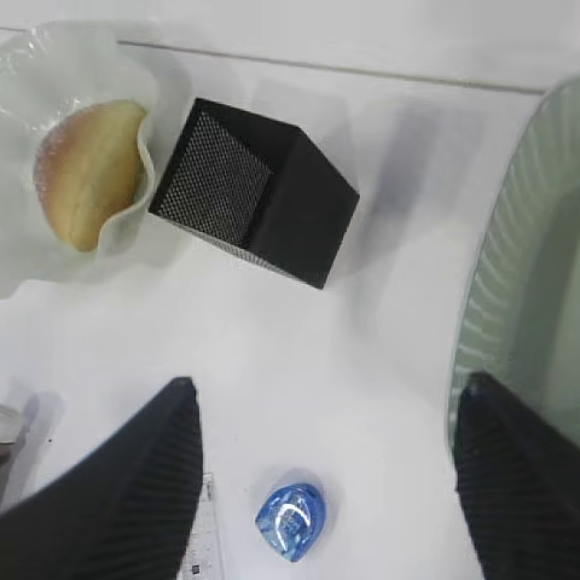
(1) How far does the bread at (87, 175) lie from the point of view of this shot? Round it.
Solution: 43 centimetres from the camera.
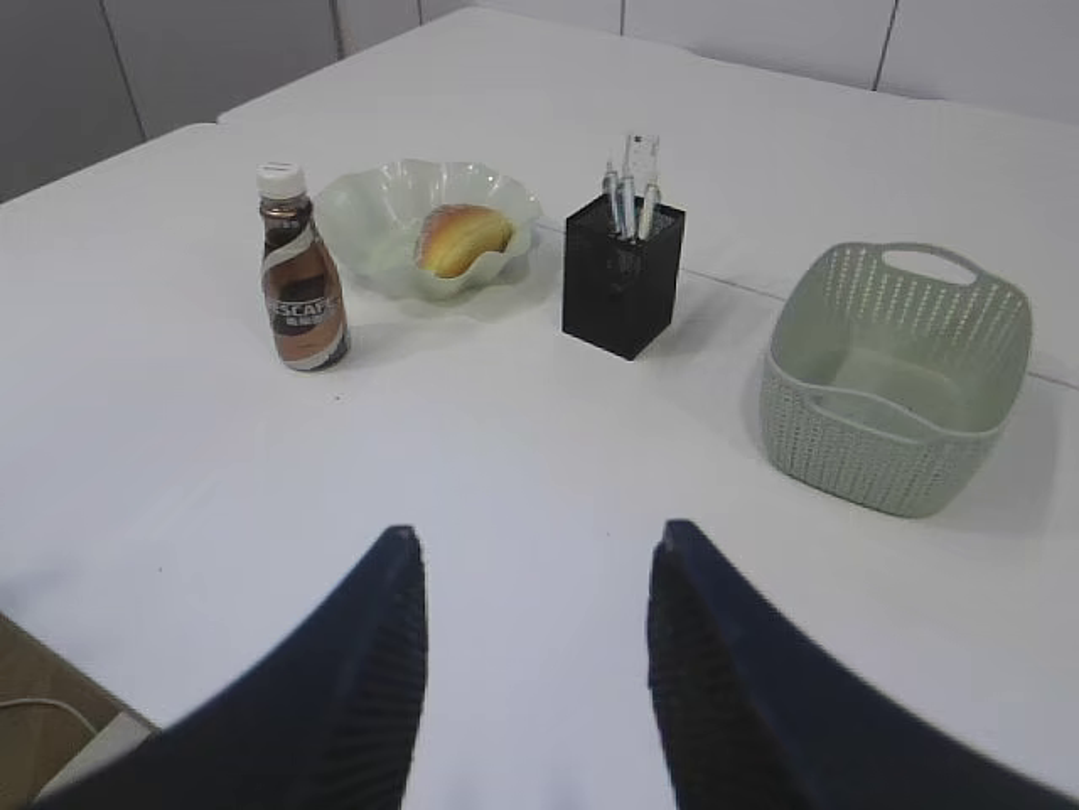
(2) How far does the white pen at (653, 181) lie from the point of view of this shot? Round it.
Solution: 67 centimetres from the camera.
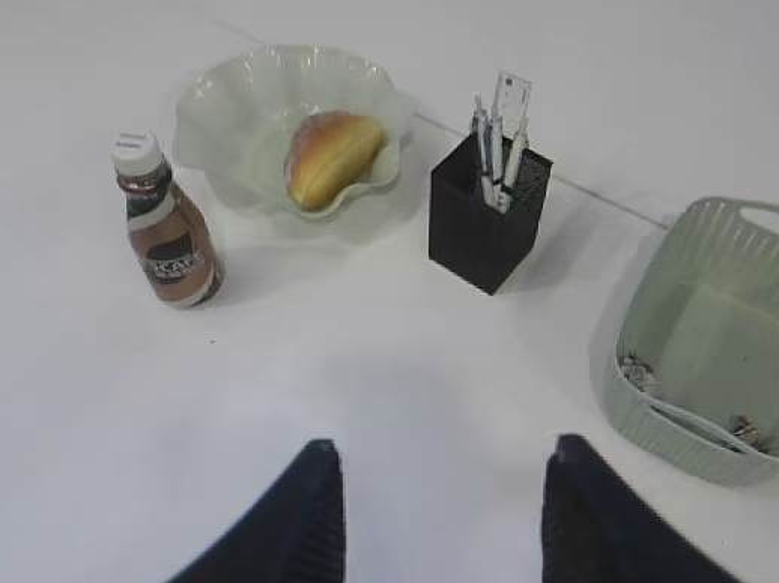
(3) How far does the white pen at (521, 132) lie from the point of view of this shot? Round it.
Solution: 59 centimetres from the camera.
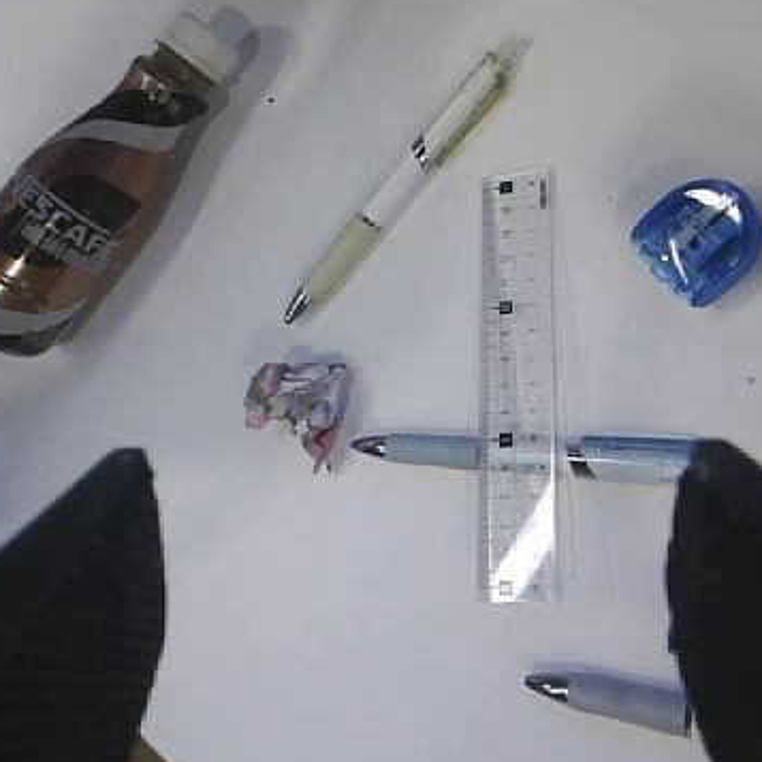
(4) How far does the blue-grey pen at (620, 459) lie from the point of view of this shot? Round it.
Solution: 36 centimetres from the camera.
